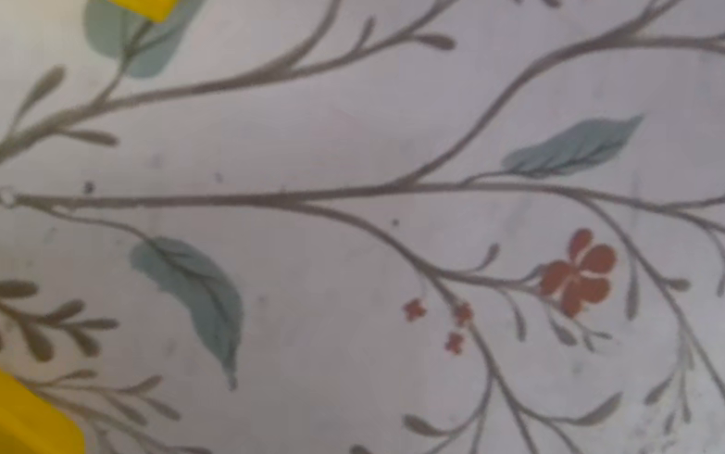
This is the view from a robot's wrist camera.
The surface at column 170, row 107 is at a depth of 91 millimetres.
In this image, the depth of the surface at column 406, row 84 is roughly 109 millimetres.
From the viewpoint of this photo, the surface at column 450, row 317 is 120 millimetres away.
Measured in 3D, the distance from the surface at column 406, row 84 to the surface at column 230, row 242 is 38 millimetres.
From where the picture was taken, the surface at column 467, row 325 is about 122 millimetres away.
